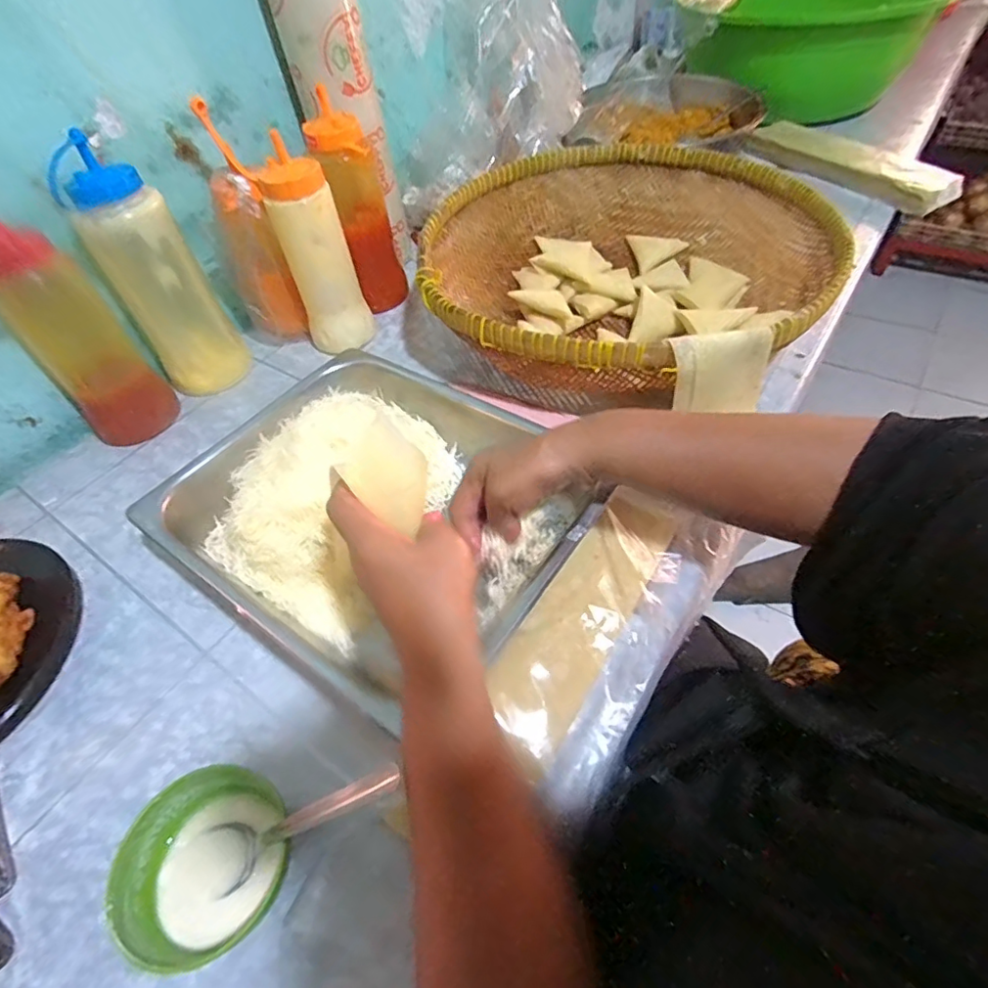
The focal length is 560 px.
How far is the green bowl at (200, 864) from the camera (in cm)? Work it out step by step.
Opposite edges: (196, 769), (196, 969)
True span ~ 11.5 cm
Span in pixels = 969 - 769 = 200 px
Distance from the camera = focal length * true span / span in pixels = 560 * 11.5 / 200 = 32.2 cm
